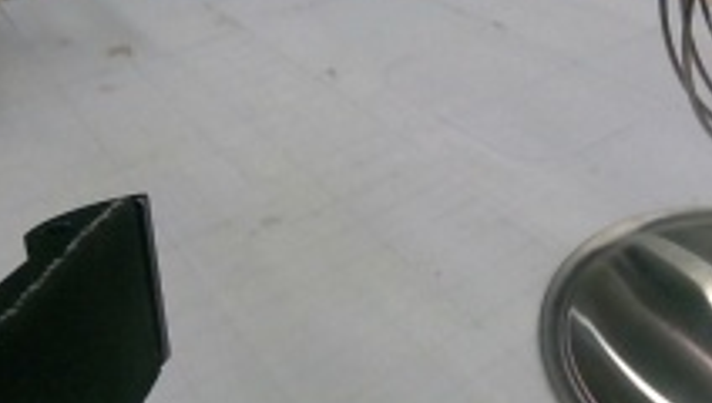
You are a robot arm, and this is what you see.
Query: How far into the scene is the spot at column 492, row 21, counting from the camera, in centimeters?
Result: About 47.9 cm
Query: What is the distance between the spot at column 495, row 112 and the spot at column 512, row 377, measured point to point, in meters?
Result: About 0.179 m
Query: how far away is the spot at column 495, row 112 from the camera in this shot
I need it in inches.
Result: About 15.1 in
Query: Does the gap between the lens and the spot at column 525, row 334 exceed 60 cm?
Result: No
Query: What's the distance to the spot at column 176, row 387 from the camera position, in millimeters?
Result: About 257 mm
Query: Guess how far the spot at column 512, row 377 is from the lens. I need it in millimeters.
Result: About 240 mm
